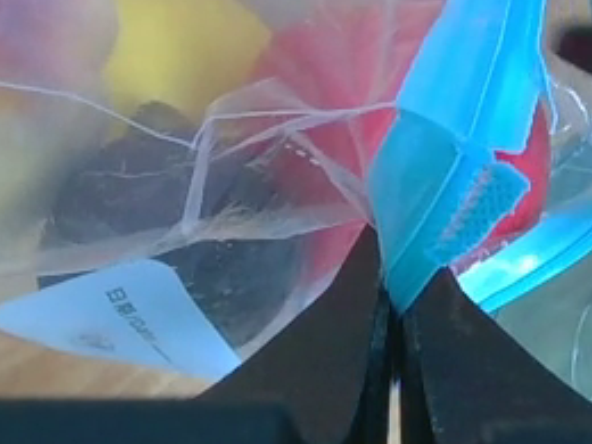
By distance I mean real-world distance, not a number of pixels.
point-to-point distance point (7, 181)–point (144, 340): 10 centimeters
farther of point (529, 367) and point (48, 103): point (48, 103)
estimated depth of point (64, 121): 28 centimeters
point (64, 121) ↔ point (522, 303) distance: 18 centimeters
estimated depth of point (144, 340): 19 centimeters
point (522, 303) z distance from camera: 35 centimeters
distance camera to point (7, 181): 27 centimeters
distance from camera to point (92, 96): 28 centimeters
